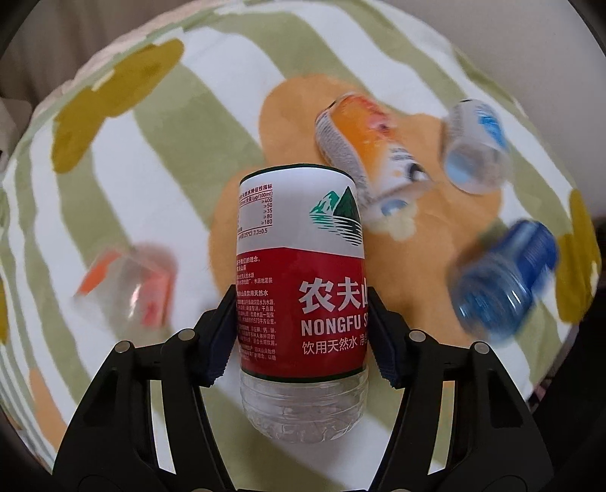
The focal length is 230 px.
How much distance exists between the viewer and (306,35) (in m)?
0.190

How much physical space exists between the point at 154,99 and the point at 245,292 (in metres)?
0.220

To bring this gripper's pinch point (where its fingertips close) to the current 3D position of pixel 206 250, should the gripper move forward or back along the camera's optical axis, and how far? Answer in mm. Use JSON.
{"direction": "forward", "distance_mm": 24}

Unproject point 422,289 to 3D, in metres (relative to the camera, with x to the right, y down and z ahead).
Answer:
(0.083, 0.038, 0.145)

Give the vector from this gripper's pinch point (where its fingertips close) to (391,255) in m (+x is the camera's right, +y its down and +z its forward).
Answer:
(0.060, -0.021, 0.021)

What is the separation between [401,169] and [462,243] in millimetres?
87

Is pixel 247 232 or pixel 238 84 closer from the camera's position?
pixel 247 232

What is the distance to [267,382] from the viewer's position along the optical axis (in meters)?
0.081

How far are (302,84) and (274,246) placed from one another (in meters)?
0.169

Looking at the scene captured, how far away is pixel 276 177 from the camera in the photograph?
93mm

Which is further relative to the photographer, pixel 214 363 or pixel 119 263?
pixel 119 263

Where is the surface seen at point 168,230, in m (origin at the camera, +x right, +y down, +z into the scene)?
(-0.100, -0.004, 0.155)

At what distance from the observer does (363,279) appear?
9.8 cm

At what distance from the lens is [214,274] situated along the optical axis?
0.497 feet

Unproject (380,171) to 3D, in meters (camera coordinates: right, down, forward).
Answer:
(0.043, -0.036, 0.122)

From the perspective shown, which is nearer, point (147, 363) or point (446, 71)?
point (147, 363)

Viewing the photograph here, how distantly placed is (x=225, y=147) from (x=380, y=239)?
5.38 inches

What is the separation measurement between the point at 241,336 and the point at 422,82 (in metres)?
0.288

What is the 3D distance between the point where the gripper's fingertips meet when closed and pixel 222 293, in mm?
57

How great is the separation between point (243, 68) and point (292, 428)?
0.271m

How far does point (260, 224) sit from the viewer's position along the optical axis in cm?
9.2

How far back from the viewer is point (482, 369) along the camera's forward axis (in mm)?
53

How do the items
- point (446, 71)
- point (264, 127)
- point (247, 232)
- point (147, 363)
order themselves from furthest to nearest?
point (446, 71) → point (264, 127) → point (247, 232) → point (147, 363)

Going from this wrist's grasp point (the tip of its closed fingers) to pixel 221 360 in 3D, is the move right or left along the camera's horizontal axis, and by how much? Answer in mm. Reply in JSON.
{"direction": "left", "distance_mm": 32}

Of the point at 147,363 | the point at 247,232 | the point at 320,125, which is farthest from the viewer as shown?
the point at 320,125

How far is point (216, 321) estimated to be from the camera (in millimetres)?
87

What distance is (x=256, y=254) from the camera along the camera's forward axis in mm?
92
